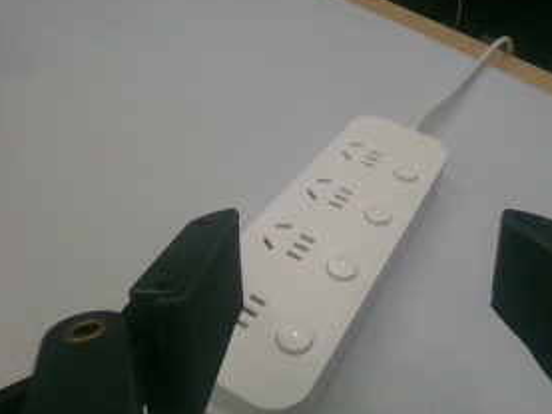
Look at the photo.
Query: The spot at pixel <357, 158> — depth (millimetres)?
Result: 258 mm, roughly.
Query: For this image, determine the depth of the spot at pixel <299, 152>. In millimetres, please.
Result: I'd estimate 310 mm.
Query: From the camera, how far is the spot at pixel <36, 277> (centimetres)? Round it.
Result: About 23 cm from the camera.
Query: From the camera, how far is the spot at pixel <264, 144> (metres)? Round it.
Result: The depth is 0.31 m.
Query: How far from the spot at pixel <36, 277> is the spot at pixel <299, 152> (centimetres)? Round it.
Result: Roughly 18 cm.
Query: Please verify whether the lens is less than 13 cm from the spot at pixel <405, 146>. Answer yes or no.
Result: no
